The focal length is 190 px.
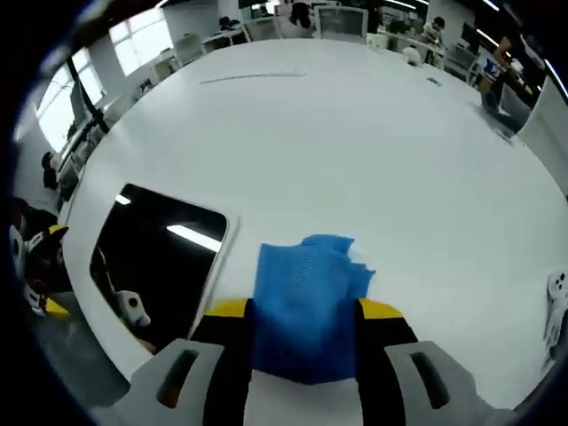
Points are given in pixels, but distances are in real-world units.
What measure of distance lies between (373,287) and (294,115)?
0.766 feet

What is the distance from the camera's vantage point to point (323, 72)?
0.325 m

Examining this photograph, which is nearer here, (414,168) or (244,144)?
(414,168)

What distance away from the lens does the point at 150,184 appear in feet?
0.662

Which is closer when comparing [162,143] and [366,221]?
[366,221]

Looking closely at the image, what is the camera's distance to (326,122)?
226 millimetres

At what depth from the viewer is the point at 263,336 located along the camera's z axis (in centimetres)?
9.9

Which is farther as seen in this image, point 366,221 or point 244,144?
point 244,144

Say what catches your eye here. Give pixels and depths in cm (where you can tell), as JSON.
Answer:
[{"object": "white counter", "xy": [355, 151], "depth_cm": 19.8}, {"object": "mirror", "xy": [154, 257]}, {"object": "blue cleaning cloth", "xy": [306, 306], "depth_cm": 10.1}]

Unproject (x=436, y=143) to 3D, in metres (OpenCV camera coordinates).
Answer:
(0.209, -0.110, 0.207)

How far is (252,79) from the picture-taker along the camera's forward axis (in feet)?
1.071

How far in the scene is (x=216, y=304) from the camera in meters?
0.132

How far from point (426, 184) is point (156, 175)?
1.147ft

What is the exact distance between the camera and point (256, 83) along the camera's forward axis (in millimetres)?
310

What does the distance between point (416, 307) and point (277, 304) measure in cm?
11.5

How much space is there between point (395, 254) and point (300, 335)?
0.337ft

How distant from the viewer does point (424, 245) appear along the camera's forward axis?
5.64 inches

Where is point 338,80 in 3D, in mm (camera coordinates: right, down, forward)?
(86, -278, 300)
